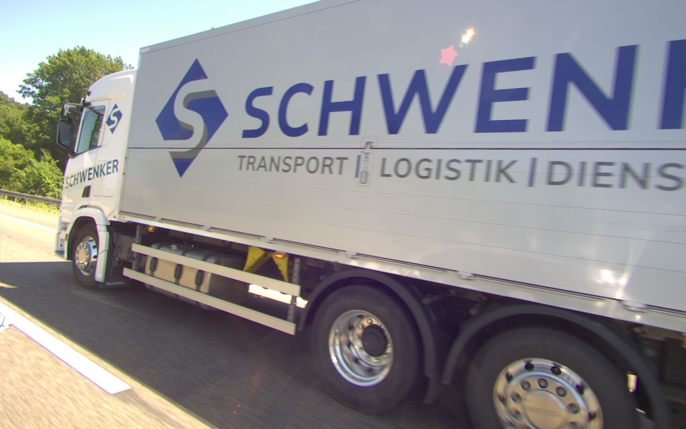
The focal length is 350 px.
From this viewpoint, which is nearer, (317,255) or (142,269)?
(317,255)

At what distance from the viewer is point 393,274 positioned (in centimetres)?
277

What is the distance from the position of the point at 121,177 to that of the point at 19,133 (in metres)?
96.0

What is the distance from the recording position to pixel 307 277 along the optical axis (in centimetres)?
371

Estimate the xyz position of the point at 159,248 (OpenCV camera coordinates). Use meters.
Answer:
(-2.38, 0.30, 4.53)

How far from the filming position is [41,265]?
687cm

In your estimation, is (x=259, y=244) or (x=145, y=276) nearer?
(x=259, y=244)

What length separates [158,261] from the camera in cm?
447

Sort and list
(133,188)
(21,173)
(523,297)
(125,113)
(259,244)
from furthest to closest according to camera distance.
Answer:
1. (21,173)
2. (125,113)
3. (133,188)
4. (259,244)
5. (523,297)

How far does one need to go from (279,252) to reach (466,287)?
177cm

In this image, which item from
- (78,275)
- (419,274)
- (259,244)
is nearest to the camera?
(419,274)

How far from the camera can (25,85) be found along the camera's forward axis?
229 ft

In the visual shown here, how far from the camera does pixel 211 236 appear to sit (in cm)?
395

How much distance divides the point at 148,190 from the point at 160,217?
48 cm

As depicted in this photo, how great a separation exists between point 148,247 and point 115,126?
2079mm

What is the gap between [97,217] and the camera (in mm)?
5363

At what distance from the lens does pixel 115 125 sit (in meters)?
5.39

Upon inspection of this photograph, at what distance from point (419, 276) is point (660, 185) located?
152cm

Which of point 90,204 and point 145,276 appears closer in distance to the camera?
point 145,276

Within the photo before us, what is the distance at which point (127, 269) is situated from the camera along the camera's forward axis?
482cm

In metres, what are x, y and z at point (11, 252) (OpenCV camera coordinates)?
(-7.35, 0.60, 7.78)

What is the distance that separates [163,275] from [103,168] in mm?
2156

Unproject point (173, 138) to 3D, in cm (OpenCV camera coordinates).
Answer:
(-213, -103, 439)
